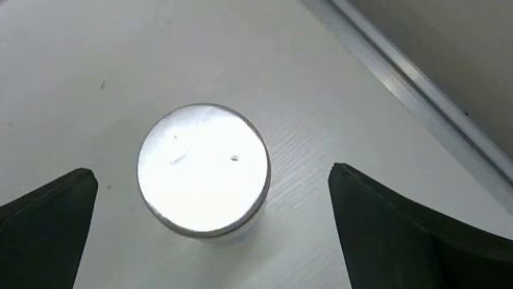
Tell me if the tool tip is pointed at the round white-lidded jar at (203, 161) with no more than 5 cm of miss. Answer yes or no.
yes
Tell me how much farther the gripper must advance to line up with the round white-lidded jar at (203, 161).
I'd say 0.8 in.
